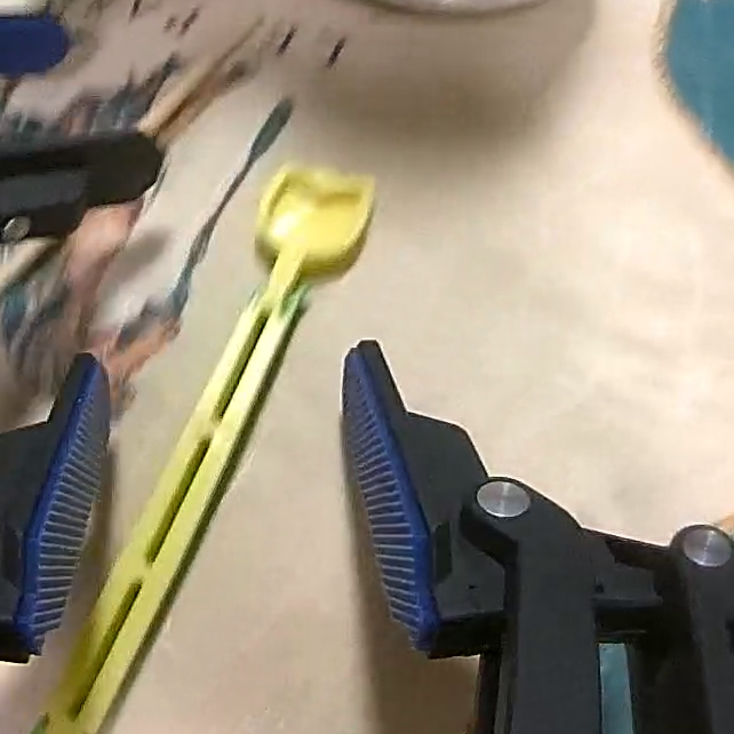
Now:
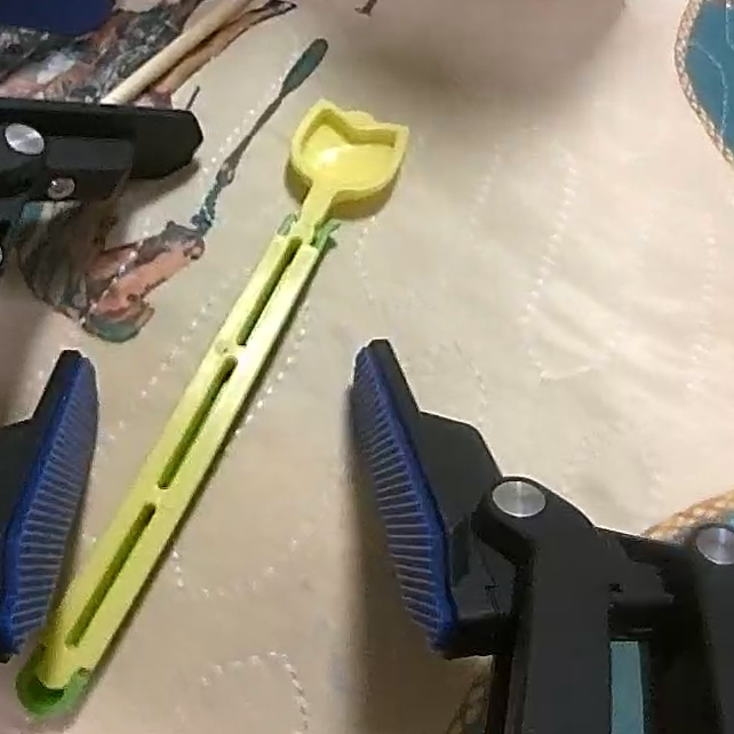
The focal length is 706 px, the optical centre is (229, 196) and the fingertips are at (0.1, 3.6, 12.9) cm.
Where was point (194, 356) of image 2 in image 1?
[174, 434]
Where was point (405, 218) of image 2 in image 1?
[376, 271]
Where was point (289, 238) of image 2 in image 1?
[259, 309]
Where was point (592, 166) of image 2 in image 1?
[568, 190]
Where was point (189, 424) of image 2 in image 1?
[171, 499]
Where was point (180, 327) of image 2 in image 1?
[160, 409]
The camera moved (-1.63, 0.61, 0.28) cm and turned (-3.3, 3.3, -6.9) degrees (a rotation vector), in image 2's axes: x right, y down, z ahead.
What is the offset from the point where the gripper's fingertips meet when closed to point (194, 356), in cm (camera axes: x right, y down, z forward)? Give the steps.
In image 1: (174, 434)
Lens distortion: small
Corrected for the turn = (174, 434) rotated by (3.3, -3.3, 6.9) degrees = (109, 381)
Shift in x = 109 - 194 = -85 px
Pixels from centre = 109 - 229 = -120 px
Depth = (focal length × move right - pixels from centre × move ahead) / shift = (706 × (-1.63) - (-120) × 0.28) / (-85) = (-1150.78 - (-33.6)) / (-85) = -1117.18 / (-85) = 13.1 cm
Right of the camera = (x - centre x) × depth / focal length = (194 - 229) × 13.1 / 706 = -0.6 cm
Down from the camera = (y - centre y) × depth / focal length = (356 - 196) × 13.1 / 706 = 3.0 cm
Offset = (right, down, depth) - fingertips = (-0.6, 3.0, 13.1) - (0.1, 3.6, 12.9) = (-0.7, -0.6, 0.2) cm
Between the fingers? yes
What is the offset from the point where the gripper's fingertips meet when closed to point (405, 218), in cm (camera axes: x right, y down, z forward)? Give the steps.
In image 1: (376, 271)
Lens distortion: small
Corrected for the turn = (376, 271) rotated by (3.3, -3.3, 6.9) degrees = (326, 244)
Shift in x = 326 - 405 = -79 px
Pixels from centre = 326 - 229 = 97 px
Depth = (focal length × move right - pixels from centre × move ahead) / shift = (706 × (-1.63) - 97 × 0.28) / (-79) = (-1150.78 - 27.16) / (-79) = -1177.94 / (-79) = 14.9 cm
Right of the camera = (x - centre x) × depth / focal length = (405 - 229) × 14.9 / 706 = 3.7 cm
Down from the camera = (y - centre y) × depth / focal length = (218 - 196) × 14.9 / 706 = 0.5 cm
Offset = (right, down, depth) - fingertips = (3.7, 0.5, 14.9) - (0.1, 3.6, 12.9) = (3.6, -3.1, 2.0) cm
Between the fingers? no
